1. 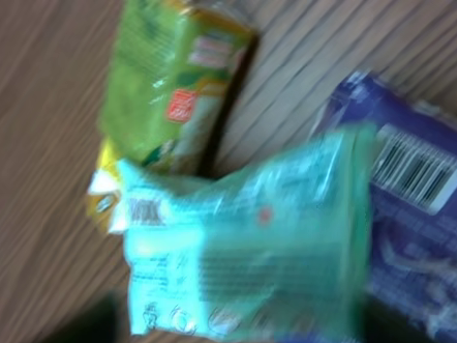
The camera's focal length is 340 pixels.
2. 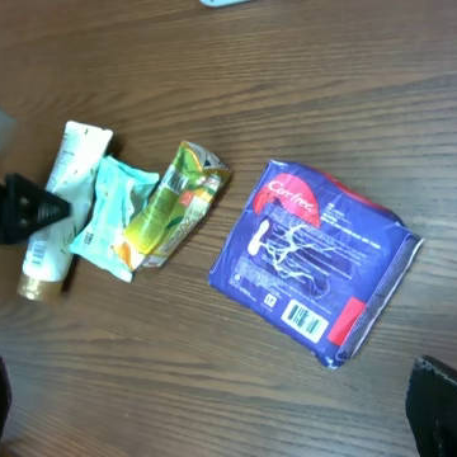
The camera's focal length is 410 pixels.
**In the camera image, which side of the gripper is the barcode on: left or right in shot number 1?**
right

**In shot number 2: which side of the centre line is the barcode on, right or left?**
right

